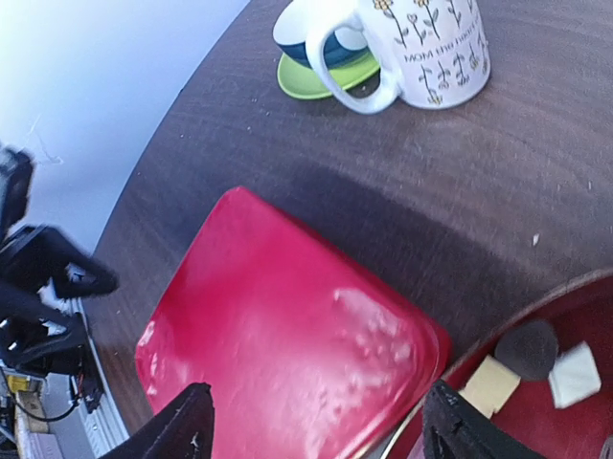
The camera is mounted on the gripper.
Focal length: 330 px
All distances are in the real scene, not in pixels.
Please compute the straight-line distance between point (352, 248) and point (251, 211). Tell me briefly.

They're about 7.8 cm apart.

What distance separates point (398, 305) from the camera? Tell me briefly.

13.6 cm or so.

If I'm looking through this camera, how far away is point (251, 211)? Tell me briefly.

The camera is 20.6 cm from point (251, 211).

